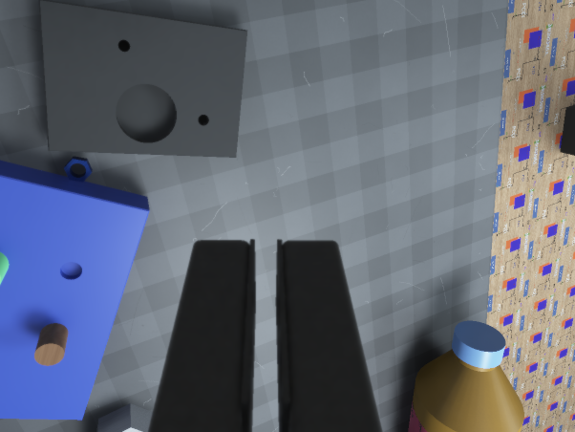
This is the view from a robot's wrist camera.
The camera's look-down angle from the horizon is 59 degrees.
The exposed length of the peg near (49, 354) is 1.4cm.
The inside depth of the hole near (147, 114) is 0.6cm.
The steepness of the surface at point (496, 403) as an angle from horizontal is 33 degrees.
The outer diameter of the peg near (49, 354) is 1.1cm.
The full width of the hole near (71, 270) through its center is 0.9cm.
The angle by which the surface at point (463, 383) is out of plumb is 24 degrees.
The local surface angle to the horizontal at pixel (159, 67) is 0 degrees.
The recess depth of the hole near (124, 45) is 0.8cm.
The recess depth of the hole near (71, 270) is 0.3cm.
